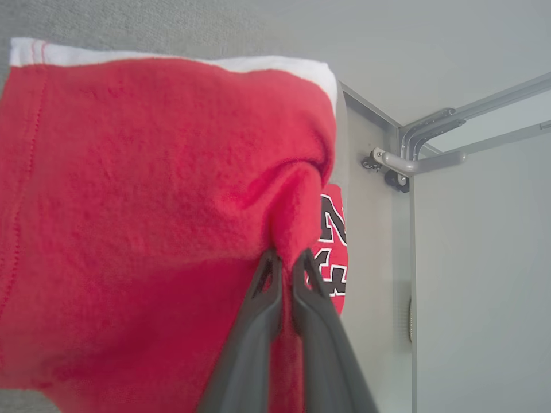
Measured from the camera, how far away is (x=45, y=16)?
158 mm

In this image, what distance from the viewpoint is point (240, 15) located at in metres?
0.255

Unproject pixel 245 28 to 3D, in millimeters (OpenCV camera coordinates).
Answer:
(-27, -161, 255)

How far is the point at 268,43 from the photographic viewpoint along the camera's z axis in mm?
272

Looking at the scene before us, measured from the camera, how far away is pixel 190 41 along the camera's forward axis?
21.6 cm

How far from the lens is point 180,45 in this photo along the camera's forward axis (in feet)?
0.688

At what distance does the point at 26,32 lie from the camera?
5.93 inches

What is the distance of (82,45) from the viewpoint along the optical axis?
0.168m

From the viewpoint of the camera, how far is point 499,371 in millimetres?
508

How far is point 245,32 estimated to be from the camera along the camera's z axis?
0.255 m
